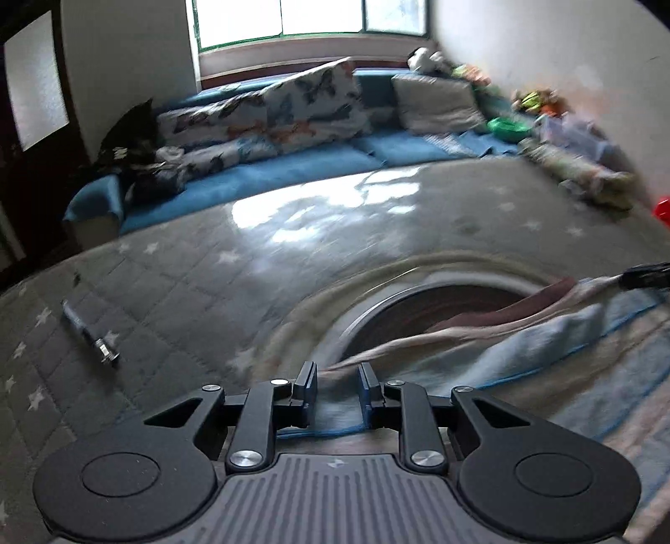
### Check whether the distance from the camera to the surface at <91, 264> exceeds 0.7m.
No

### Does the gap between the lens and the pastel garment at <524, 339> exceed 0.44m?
No

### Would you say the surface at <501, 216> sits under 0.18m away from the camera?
No

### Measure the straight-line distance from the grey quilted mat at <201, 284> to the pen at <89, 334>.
~0.117m

